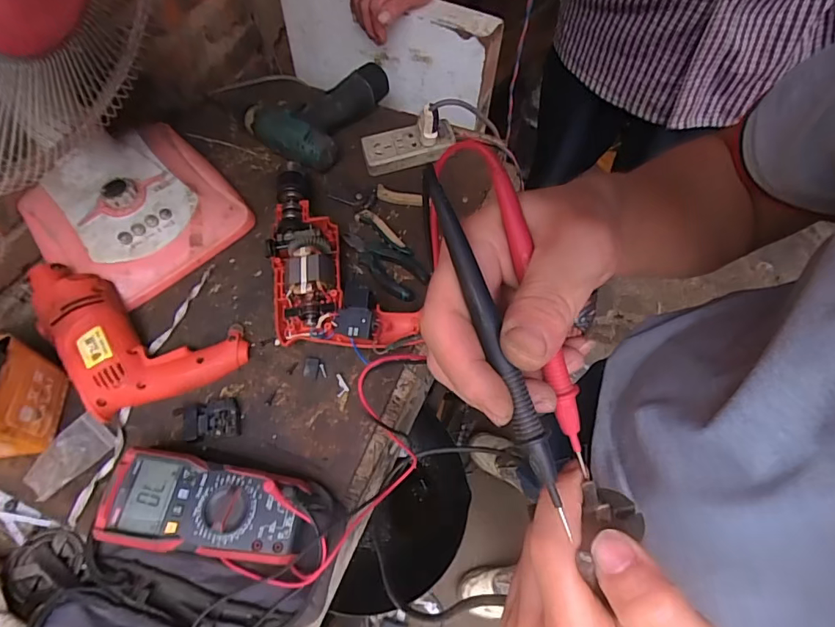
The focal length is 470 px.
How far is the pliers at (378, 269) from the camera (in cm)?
61.2
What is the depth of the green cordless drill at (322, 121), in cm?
73.0
